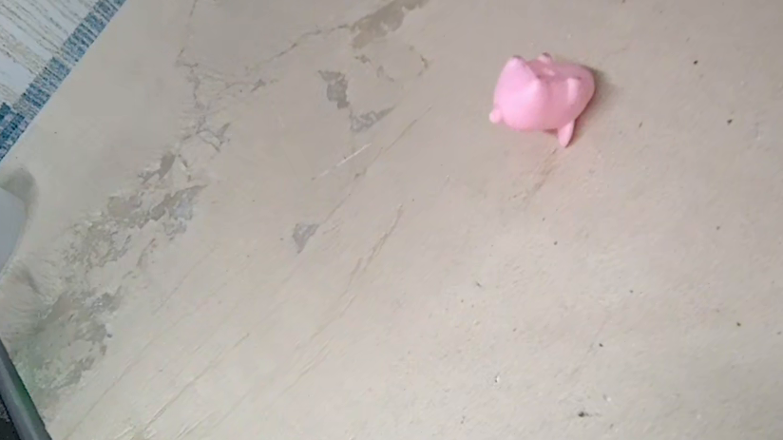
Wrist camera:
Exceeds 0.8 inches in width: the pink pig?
yes
